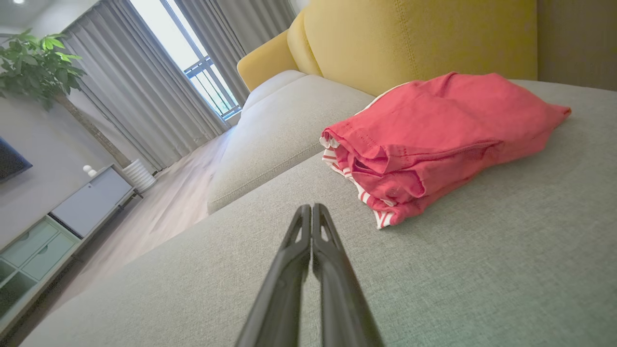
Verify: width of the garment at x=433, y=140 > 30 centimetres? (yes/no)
No.
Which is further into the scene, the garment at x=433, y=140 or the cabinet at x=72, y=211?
The cabinet.
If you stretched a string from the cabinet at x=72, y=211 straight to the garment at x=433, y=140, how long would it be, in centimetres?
273.6 centimetres.
